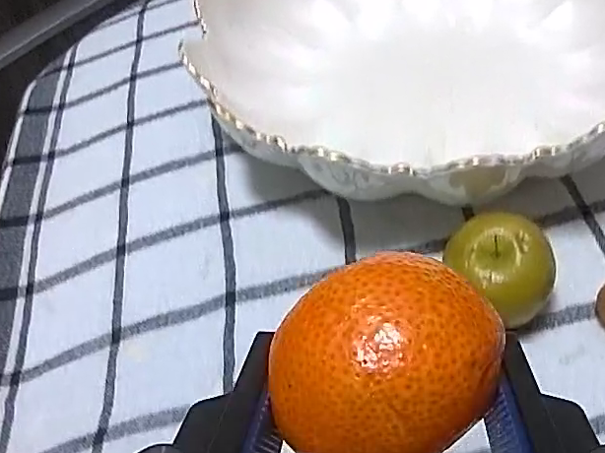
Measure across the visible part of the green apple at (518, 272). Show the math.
True size ≈ 4.6 cm
Edges: (468, 219), (546, 302)
Apparent size = √((546 − 468)² + (302 − 219)²) = 114 px
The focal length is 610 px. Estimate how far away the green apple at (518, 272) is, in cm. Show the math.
Depth = focal length × true size / apparent size = 610 × 4.6 / 114 = 24.6 cm
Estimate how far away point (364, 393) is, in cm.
8.8
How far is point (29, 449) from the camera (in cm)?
22.8
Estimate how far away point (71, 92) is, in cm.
40.8
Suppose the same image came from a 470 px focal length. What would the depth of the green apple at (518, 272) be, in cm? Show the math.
Depth = focal length × true size / apparent size = 470 × 4.6 / 114 = 19.0 cm
